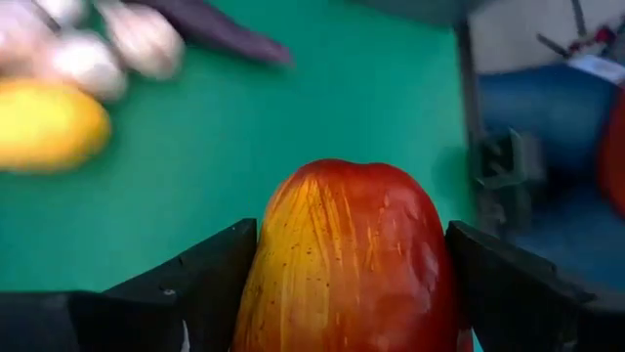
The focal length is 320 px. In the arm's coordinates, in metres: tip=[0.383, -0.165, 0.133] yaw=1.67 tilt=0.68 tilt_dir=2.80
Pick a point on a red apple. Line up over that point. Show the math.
Red apple: at (354, 262)
Spot straight below the gripper: (344, 234)
Gap right in the picture ≈ -0.009 m, after correcting for the viewing angle (in raw pixels, the point is right of the landing spot)
Gap up in the picture ≈ -0.009 m
Picture right, in the arm's axes = (cos(yaw), sin(yaw)) = (cos(1.67), sin(1.67)) = (-0.099, 0.995)
Picture up, in the arm's axes = (-sin(yaw), cos(yaw)) = (-0.995, -0.099)
Move = gap right × picture right + gap up × picture up = -0.009 × (-0.099, 0.995) + (-0.009) × (-0.995, -0.099) = (0.010, -0.008) m
Goal = tip + move = (0.383, -0.165) + (0.010, -0.008) = (0.393, -0.173) m
Distance to move = √(0.010² + (-0.008)²) = 0.013 m
Lined up already (within 0.02 m)? 0.013 < 0.02, so yes
